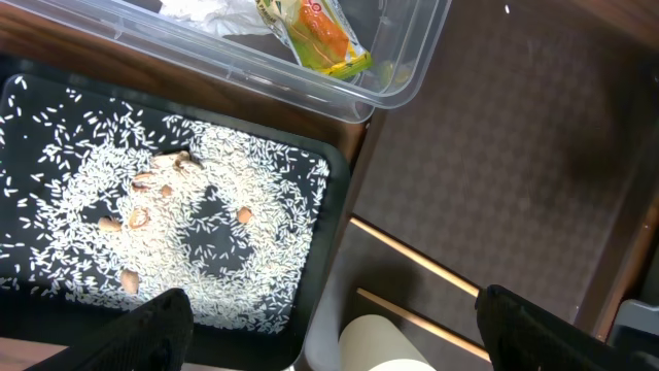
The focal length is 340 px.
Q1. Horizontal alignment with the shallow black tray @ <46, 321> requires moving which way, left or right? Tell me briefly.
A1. The answer is left.

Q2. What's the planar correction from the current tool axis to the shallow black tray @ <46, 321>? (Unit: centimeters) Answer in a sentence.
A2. The gripper should go 21.8 cm to the left and 13.3 cm down.

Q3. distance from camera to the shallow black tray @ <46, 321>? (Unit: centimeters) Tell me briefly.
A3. 25.4 cm.

